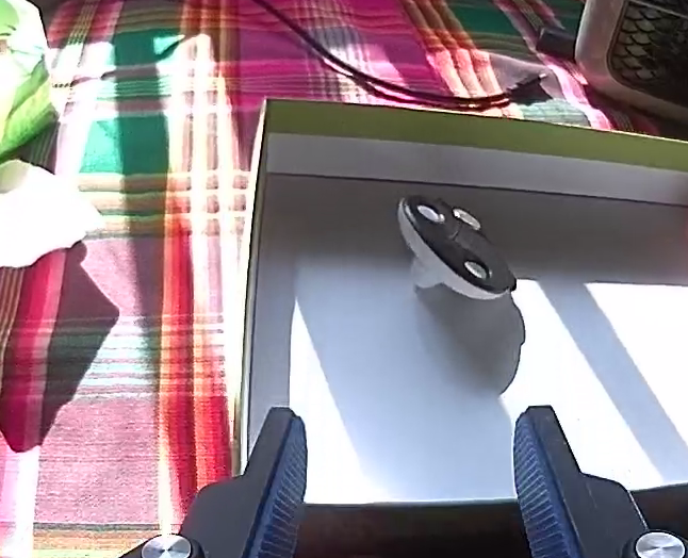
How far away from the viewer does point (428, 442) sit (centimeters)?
18.3 cm.
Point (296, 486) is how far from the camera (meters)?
0.109 m.
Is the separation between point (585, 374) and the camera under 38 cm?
Yes.
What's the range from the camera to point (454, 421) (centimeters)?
18.9 cm.
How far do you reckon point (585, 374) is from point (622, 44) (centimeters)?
17.8 cm.
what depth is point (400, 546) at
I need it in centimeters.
15.4 cm.
